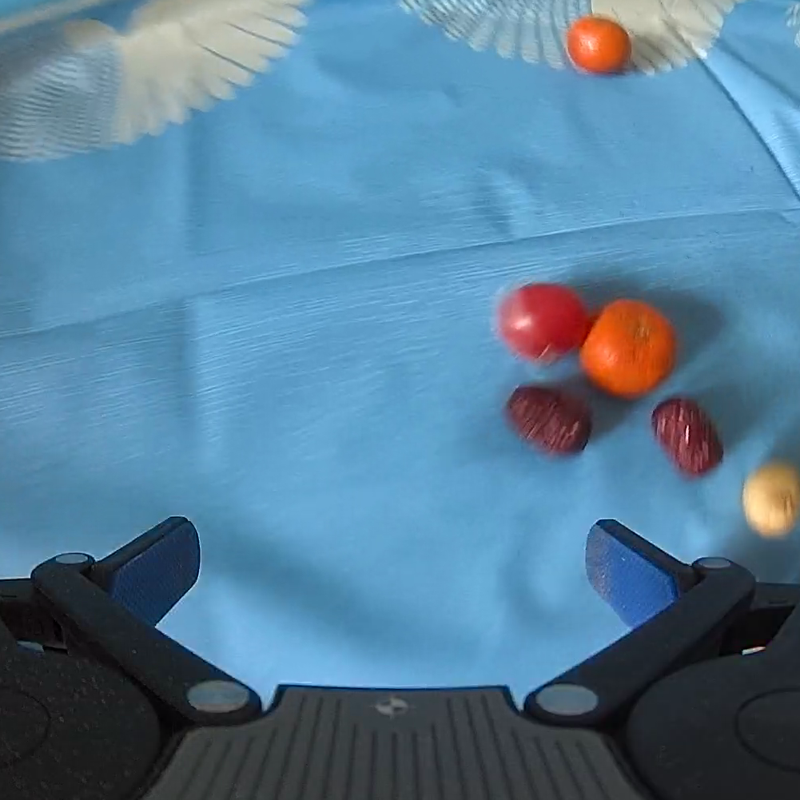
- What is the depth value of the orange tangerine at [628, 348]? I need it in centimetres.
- The camera is 20.1 centimetres from the orange tangerine at [628, 348].
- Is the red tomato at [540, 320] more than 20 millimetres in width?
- Yes
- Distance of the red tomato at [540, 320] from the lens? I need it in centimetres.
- Roughly 20.6 centimetres from the viewpoint.
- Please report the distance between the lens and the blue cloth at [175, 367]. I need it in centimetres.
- Depth: 22.0 centimetres.
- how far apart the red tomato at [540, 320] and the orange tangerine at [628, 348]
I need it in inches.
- roughly 1.3 inches
